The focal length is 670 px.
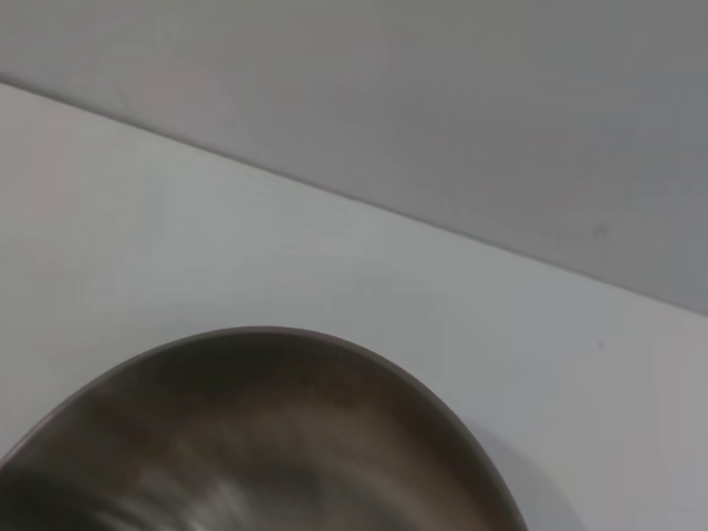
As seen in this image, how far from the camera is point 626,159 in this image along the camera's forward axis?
11.43 inches

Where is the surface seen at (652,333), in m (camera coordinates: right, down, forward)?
(0.149, 0.034, 0.348)

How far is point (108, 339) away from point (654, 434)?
27.5 cm

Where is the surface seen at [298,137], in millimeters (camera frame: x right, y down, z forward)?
(-37, -75, 387)

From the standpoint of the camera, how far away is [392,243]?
1.283ft

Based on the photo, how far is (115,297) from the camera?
0.37m

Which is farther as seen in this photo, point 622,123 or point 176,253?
point 176,253

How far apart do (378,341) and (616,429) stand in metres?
0.12

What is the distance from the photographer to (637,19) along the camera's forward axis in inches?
9.44

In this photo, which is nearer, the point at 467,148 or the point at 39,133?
the point at 467,148

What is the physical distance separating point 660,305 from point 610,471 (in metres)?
0.10

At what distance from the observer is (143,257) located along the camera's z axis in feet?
1.29

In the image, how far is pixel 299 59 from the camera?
335 millimetres

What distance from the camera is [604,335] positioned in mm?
349

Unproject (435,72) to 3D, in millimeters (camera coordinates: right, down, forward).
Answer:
(33, -87, 301)

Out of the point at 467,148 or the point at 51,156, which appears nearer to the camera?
the point at 467,148

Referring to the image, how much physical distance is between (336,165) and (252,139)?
0.06 meters

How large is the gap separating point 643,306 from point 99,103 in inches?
14.57

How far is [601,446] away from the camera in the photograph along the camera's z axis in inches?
12.28

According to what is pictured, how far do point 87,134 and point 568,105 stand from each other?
0.33m

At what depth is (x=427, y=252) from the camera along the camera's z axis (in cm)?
38.6
